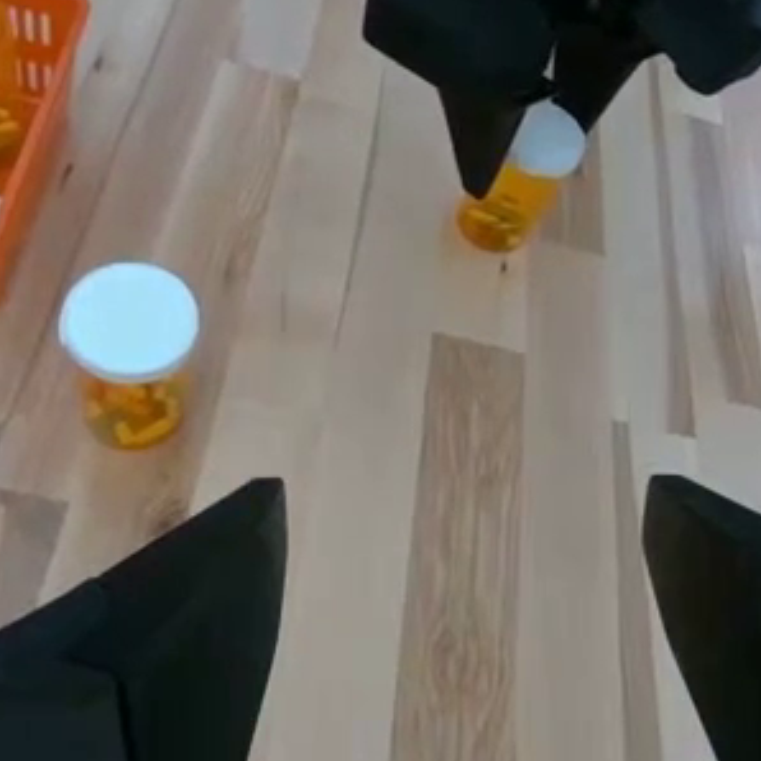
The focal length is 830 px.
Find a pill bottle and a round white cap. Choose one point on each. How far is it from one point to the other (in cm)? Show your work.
Pill bottle: at (128, 320), depth ~ 27.7 cm
Round white cap: at (550, 144), depth ~ 37.6 cm
Difference in the image plane ~ 18.1 cm
Depth difference = 37.6 - 27.7 = 9.9 cm
Distance = sqrt(difference in the image plane**2 + depth difference**2) = sqrt(18.1**2 + 9.9**2) = 20.6 cm
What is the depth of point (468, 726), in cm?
30.2
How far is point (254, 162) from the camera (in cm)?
41.4
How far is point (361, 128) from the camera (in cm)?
44.6
